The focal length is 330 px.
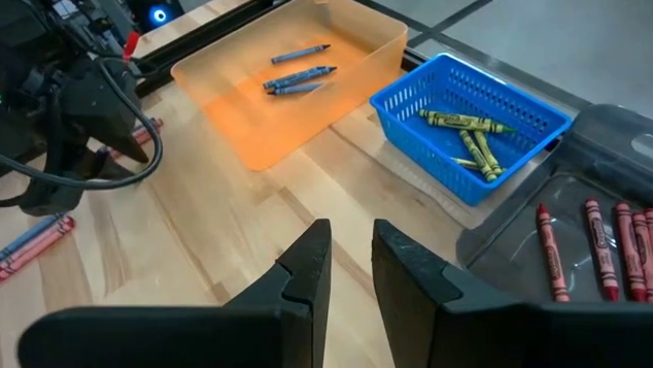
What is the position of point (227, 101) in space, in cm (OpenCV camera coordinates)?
(-14.0, -11.6, 47.2)

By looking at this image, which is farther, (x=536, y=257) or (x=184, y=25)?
(x=184, y=25)

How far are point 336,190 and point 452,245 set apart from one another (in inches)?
5.01

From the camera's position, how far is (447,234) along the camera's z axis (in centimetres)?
31.1

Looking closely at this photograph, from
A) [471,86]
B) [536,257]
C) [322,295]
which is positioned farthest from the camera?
[471,86]

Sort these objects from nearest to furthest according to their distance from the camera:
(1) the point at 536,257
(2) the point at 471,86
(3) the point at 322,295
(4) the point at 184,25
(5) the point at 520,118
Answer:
1. (3) the point at 322,295
2. (1) the point at 536,257
3. (5) the point at 520,118
4. (2) the point at 471,86
5. (4) the point at 184,25

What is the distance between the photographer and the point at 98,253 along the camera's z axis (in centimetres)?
36.0

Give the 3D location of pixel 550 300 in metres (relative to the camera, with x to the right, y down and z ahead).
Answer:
(0.177, 0.092, 0.264)

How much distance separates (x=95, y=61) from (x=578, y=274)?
0.461 metres

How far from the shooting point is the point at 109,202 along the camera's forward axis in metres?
0.399

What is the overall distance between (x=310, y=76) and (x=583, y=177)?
13.20 inches

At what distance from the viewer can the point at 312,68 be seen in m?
0.468

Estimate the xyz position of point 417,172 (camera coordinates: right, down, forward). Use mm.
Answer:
(96, -12, 355)

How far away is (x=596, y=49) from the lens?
160.0 centimetres

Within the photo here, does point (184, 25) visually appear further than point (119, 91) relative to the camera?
Yes

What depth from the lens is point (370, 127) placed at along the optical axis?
40.2 cm

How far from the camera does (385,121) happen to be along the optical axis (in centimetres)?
34.5

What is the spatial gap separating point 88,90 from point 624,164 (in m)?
0.472

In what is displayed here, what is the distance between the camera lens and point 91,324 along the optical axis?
3.3cm

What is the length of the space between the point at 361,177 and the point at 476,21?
6.385 ft

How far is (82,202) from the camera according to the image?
0.406 meters

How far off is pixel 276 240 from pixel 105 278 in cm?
18.0

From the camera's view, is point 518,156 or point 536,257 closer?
point 536,257
